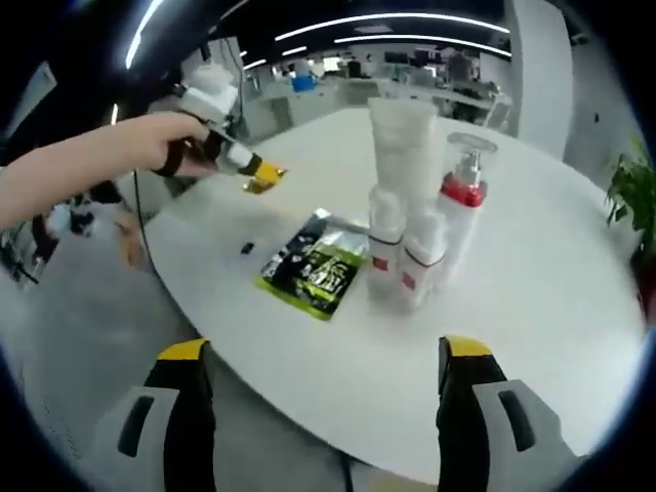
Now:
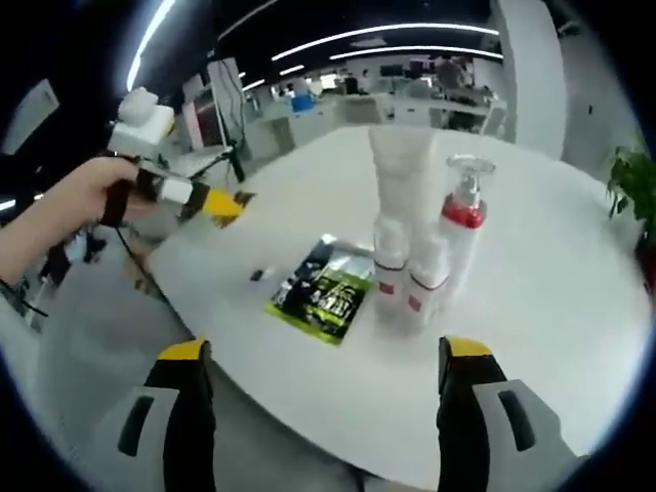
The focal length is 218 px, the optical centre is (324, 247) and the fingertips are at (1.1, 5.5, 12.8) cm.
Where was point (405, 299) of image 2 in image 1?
[399, 277]
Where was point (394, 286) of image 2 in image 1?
[388, 261]
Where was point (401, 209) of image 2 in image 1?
[398, 183]
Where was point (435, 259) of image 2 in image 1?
[431, 236]
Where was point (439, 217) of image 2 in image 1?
[437, 194]
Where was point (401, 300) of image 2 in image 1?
[395, 278]
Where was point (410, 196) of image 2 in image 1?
[408, 171]
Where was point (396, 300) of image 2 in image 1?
[389, 278]
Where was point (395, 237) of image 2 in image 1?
[391, 210]
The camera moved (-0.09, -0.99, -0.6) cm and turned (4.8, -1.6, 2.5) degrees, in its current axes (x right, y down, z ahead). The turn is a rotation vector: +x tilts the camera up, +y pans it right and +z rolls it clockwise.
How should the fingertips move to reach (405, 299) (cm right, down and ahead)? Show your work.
In image 1: (399, 277)
Lens distortion: small
With the camera's turn undone = (399, 277) rotated by (-4.8, 1.6, -2.5) degrees = (409, 293)
Parallax in y = 293 - 299 = -6 px, too small to triangulate
Depth by eye ≈ 19.5 cm
Right of the camera ≈ 7.8 cm
Down from the camera ≈ 5.1 cm
Offset = (right, down, depth) - fingertips = (7.8, 5.1, 19.5) - (1.1, 5.5, 12.8) = (6.7, -0.4, 6.7) cm
Between the fingers? no
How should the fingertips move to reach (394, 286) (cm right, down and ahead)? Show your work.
In image 1: (388, 261)
Lens distortion: small
With the camera's turn undone = (388, 261) rotated by (-4.8, 1.6, -2.5) degrees = (396, 277)
Parallax in y = 277 - 286 = -9 px, too small to triangulate
Depth by eye ≈ 19.5 cm
Right of the camera ≈ 6.5 cm
Down from the camera ≈ 3.7 cm
Offset = (right, down, depth) - fingertips = (6.5, 3.7, 19.5) - (1.1, 5.5, 12.8) = (5.4, -1.8, 6.7) cm
Between the fingers? no
